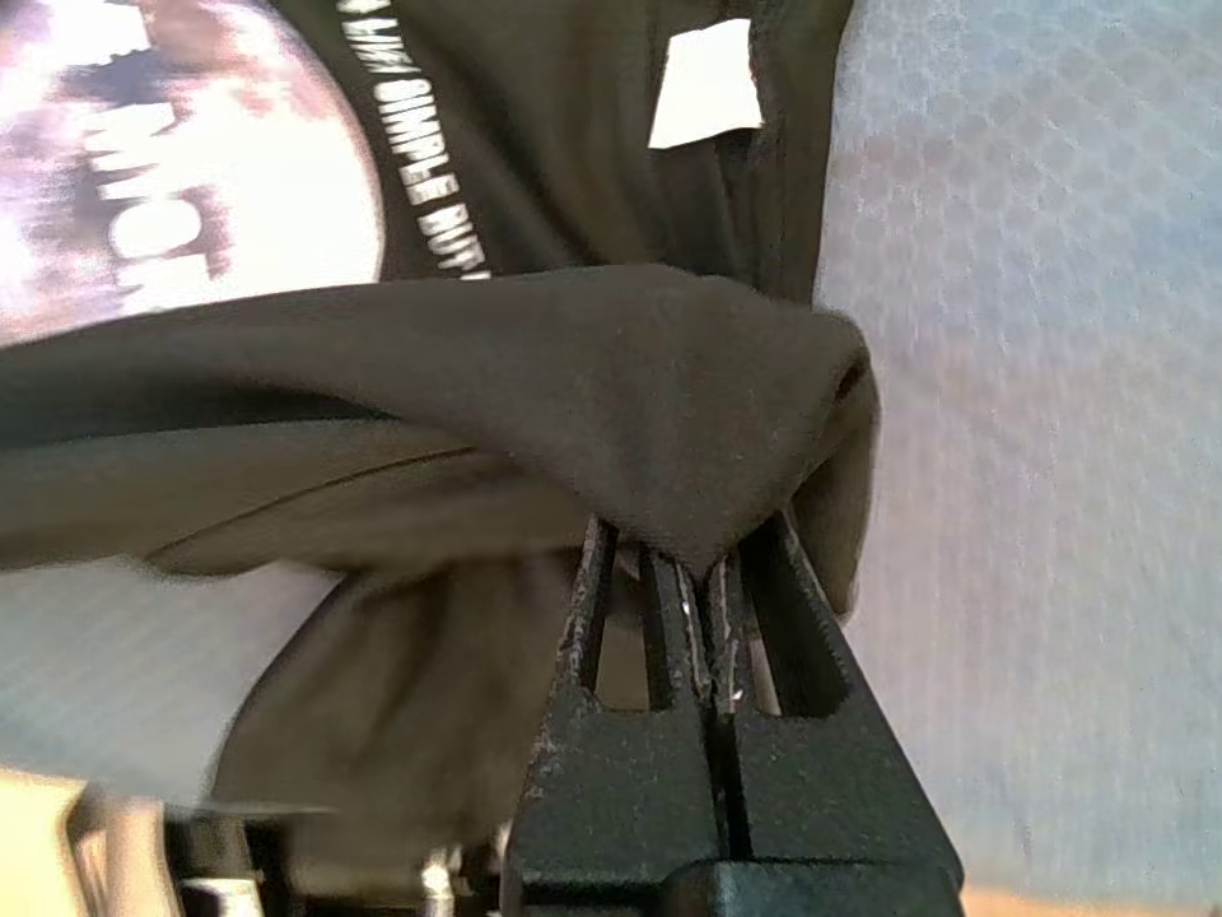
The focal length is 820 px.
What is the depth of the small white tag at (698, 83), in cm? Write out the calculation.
Actual span ≈ 2.1 cm
Endpoints: (660, 88), (752, 77)
Apparent span = √((752 - 660)² + (88 - 77)²) = 93 px
Depth = focal length · actual span / apparent span = 820 · 2.1 / 93 = 18.5 cm
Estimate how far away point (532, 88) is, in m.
0.193
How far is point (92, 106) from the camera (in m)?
0.214
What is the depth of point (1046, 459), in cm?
19.4
